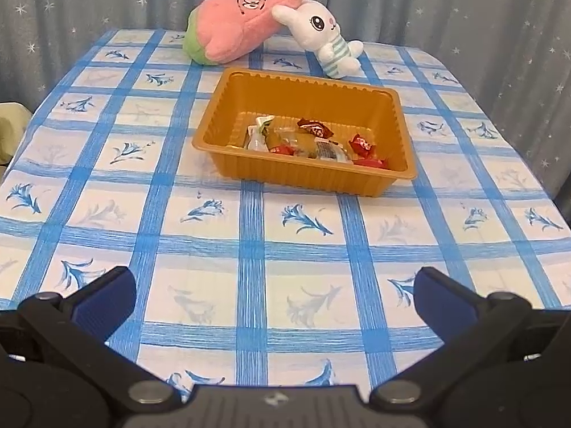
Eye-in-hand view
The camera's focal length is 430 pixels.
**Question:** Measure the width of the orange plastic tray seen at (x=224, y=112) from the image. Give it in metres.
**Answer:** Best guess: 0.276 m.

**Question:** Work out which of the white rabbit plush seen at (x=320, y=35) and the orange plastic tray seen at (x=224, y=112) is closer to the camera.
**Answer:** The orange plastic tray is closer.

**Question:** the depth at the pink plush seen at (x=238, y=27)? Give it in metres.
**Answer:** It's roughly 0.753 m from the lens.

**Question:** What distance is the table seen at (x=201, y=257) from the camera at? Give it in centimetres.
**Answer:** About 44.5 cm from the camera.

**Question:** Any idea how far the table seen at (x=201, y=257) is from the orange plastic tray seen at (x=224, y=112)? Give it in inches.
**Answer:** It's about 9.2 in.

